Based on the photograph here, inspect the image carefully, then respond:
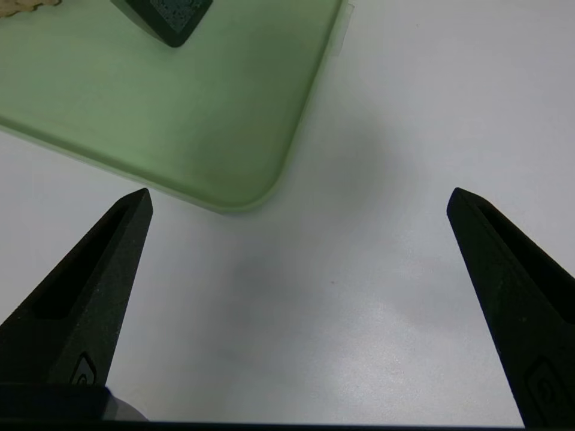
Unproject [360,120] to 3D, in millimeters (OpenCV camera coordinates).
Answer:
(42, -56, 231)

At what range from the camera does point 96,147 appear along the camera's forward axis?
0.245 m

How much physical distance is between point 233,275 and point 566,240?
190 millimetres

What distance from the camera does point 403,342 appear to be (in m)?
0.231

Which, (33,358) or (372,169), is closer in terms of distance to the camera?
(33,358)

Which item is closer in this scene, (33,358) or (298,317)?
(33,358)

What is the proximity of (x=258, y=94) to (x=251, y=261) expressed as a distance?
4.02 inches

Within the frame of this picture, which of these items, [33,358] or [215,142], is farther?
[215,142]

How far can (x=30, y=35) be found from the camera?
248mm

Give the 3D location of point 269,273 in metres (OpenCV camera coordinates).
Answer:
(-0.012, 0.036, 0.238)

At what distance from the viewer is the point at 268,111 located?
23.5cm

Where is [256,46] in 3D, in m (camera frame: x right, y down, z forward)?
(-0.019, -0.102, 0.235)

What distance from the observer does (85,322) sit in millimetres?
72

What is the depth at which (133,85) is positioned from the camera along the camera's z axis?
242mm

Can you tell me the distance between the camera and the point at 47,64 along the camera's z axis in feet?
0.811

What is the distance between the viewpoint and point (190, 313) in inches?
9.56

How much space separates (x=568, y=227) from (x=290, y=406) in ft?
0.623

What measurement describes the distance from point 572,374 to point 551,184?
0.608 feet

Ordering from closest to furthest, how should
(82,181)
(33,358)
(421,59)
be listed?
(33,358) < (421,59) < (82,181)

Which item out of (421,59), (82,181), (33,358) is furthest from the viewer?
(82,181)

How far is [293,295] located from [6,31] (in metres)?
0.259

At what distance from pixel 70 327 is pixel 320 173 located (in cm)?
18.2

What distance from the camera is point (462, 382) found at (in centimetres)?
22.8
